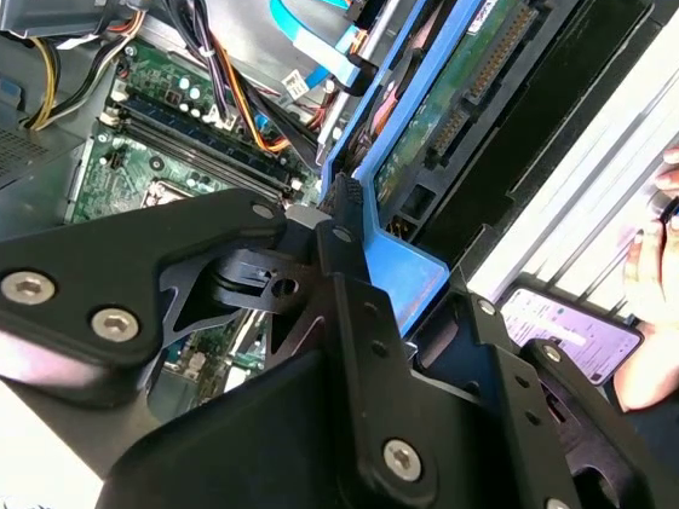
I'd like the distance from the camera to point (318,82). Give it in inches. Just the number.
Answer:
12.8
I'd like the distance from the camera to point (72,45). Give it in inches. Just the number.
Answer:
11.2
I'd like the distance from the camera to point (157,165). Give it in inches. Just the number.
Answer:
15.4
I'd like the distance from the camera to point (650,59). Give it in inches. Just the number.
Answer:
14.4
I'd like the distance from the camera to point (375,310). Give it in inches. Just the number.
Answer:
3.6
